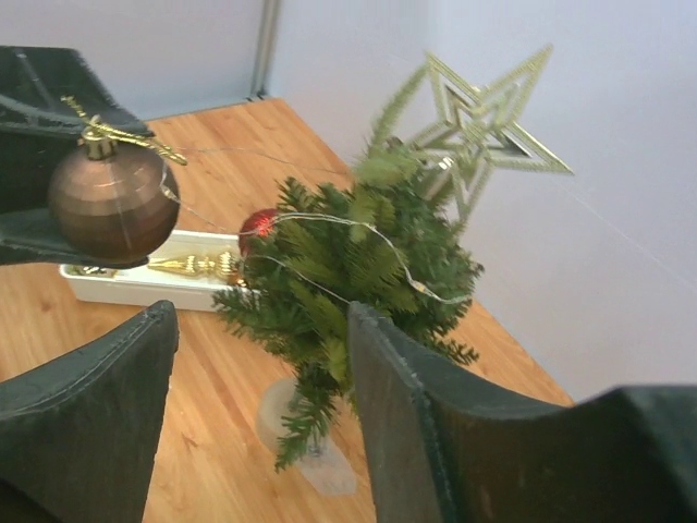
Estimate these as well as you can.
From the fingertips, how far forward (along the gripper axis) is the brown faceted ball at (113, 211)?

3.2 centimeters

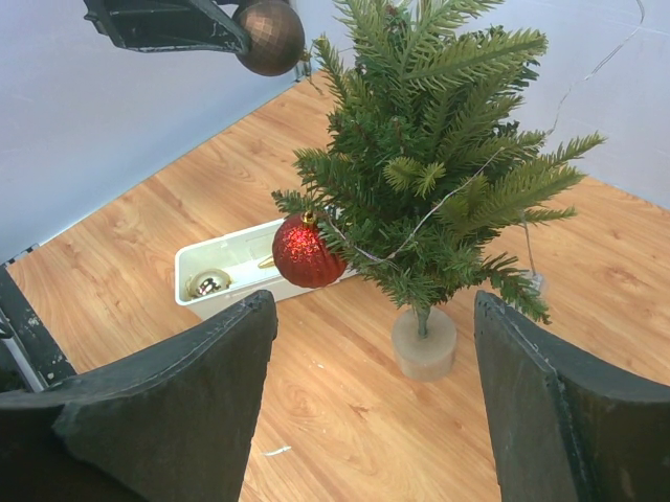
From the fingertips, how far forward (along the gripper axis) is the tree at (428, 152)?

14.1 centimeters

